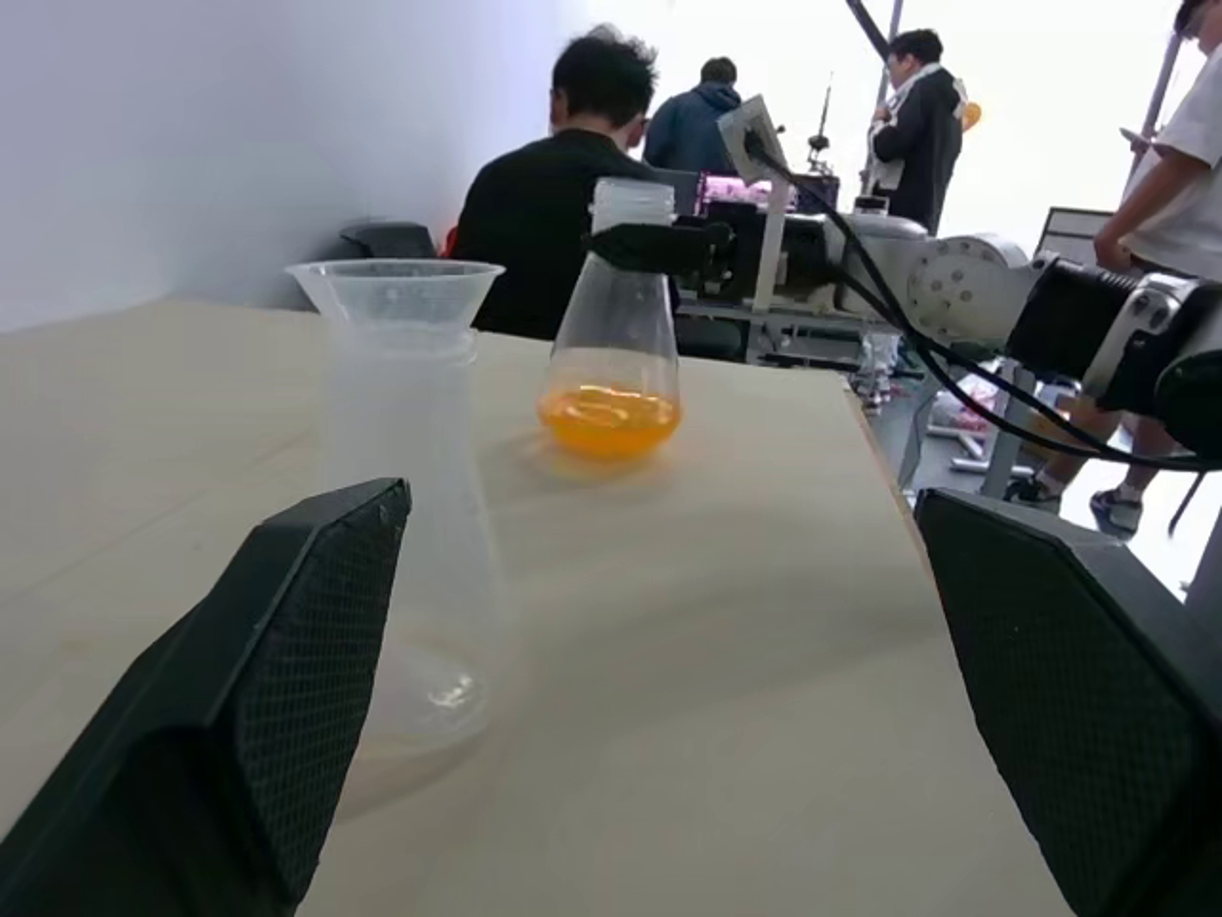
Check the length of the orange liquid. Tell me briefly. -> 8.0cm end to end.
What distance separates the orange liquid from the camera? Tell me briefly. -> Approximately 45.1cm.
